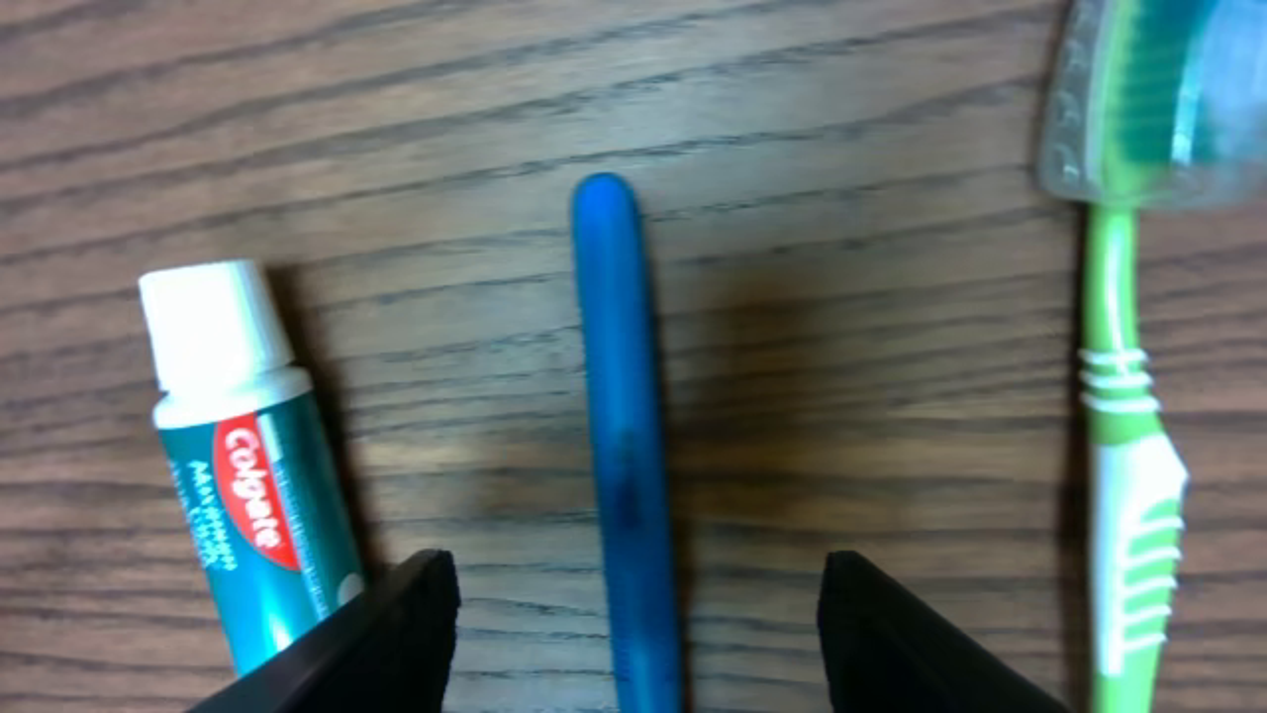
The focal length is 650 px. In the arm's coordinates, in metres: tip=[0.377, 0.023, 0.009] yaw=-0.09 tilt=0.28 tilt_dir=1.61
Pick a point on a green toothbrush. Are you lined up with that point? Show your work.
Green toothbrush: pixel (1119, 397)
Spot straight below the gripper: (628, 569)
Offset right in the image ≈ 0.073 m
Offset up in the image ≈ 0.029 m
Image right, in the arm's axes = (cos(yaw), sin(yaw)) = (cos(-0.09), sin(-0.09)) = (0.996, -0.090)
Image up, in the arm's axes = (-sin(yaw), cos(yaw)) = (0.090, 0.996)
Move = offset right × image right + offset up × image up = 0.073 × (0.996, -0.090) + 0.029 × (0.090, 0.996) = (0.075, 0.022) m
Goal = tip + move = (0.377, 0.023) + (0.075, 0.022) = (0.452, 0.045) m
Distance to move = √(0.075² + 0.022²) = 0.078 m
Lined up (within 0.02 m)? 0.078 ≥ 0.02, so no
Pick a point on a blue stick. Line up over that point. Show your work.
Blue stick: pixel (618, 397)
Spot straight below the gripper: (628, 569)
Offset right in the image ≈ -0.002 m
Offset up in the image ≈ 0.028 m
Image right, in the arm's axes = (cos(yaw), sin(yaw)) = (cos(-0.09), sin(-0.09)) = (0.996, -0.090)
Image up, in the arm's axes = (-sin(yaw), cos(yaw)) = (0.090, 0.996)
Move = offset right × image right + offset up × image up = -0.002 × (0.996, -0.090) + 0.028 × (0.090, 0.996) = (0.001, 0.028) m
Goal = tip + move = (0.377, 0.023) + (0.001, 0.028) = (0.378, 0.051) m
Distance to move = √(0.001² + 0.028²) = 0.028 m
Lined up before moving (within 0.02 m)? 0.028 ≥ 0.02, so no
